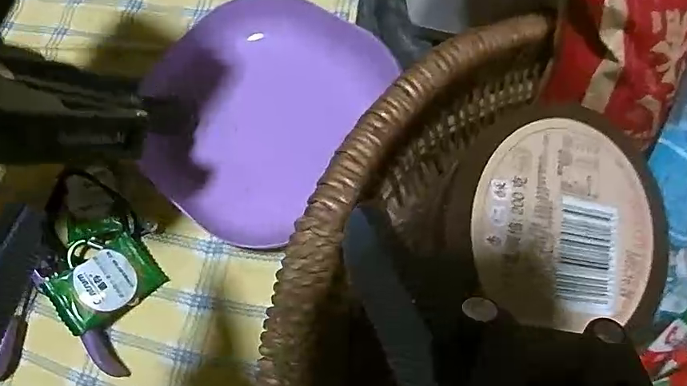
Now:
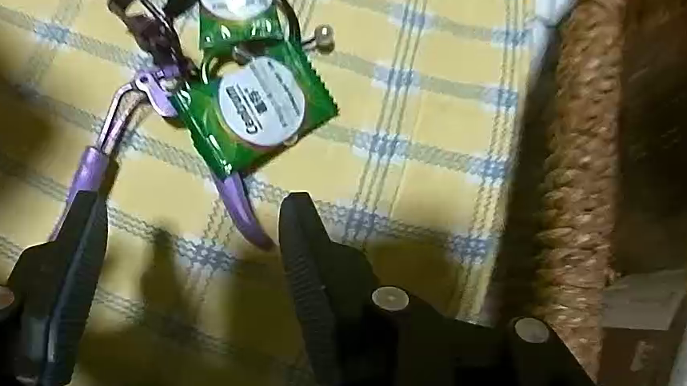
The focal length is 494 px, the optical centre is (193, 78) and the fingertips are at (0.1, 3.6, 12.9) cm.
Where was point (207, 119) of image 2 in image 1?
[66, 297]
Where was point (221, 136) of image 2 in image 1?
[78, 306]
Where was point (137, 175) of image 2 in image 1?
[39, 328]
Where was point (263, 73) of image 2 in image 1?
[103, 261]
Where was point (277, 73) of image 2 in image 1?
[114, 260]
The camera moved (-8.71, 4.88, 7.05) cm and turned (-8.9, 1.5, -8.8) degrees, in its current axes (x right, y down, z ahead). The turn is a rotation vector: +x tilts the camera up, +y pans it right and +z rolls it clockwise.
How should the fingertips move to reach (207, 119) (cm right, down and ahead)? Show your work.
Same point in image 1: (66, 297)
Lens distortion: too large to triangulate
Depth by eye ≈ 16.5 cm
Right of the camera = (x - centre x) × depth / focal length = (207 - 193) × 16.5 / 494 = 0.5 cm
Down from the camera = (y - centre y) × depth / focal length = (119 - 78) × 16.5 / 494 = 1.4 cm
From the fingertips = (right, down, depth) - fingertips = (0.5, 1.4, 16.5) - (0.1, 3.6, 12.9) = (0.4, -2.2, 3.6) cm
Between the fingers? no
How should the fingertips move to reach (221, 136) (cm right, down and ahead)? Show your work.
Same point in image 1: (78, 306)
Lens distortion: too large to triangulate
Depth by eye ≈ 16.4 cm
Right of the camera = (x - centre x) × depth / focal length = (221 - 193) × 16.4 / 494 = 0.9 cm
Down from the camera = (y - centre y) × depth / focal length = (136 - 78) × 16.4 / 494 = 1.9 cm
From the fingertips = (right, down, depth) - fingertips = (0.9, 1.9, 16.4) - (0.1, 3.6, 12.9) = (0.8, -1.7, 3.5) cm
Between the fingers? no
